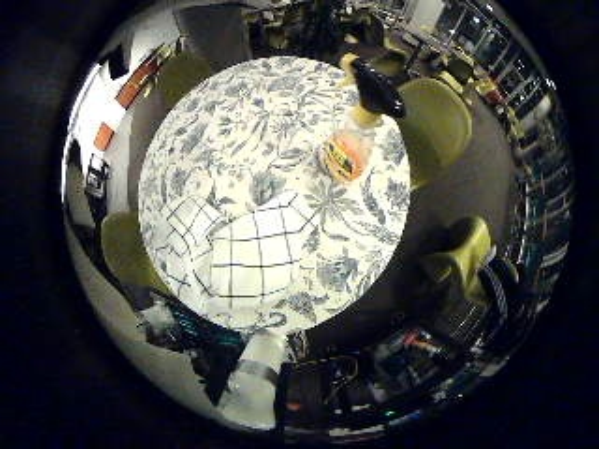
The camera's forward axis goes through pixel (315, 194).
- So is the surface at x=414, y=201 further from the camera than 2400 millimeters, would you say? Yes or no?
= no
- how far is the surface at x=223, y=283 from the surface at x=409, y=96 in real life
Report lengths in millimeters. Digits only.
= 918
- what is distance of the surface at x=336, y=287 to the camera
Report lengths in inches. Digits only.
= 10.2
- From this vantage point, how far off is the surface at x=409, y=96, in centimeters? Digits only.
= 53.3
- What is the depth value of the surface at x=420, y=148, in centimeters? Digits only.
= 60.0
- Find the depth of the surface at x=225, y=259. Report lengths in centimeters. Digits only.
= 20.2
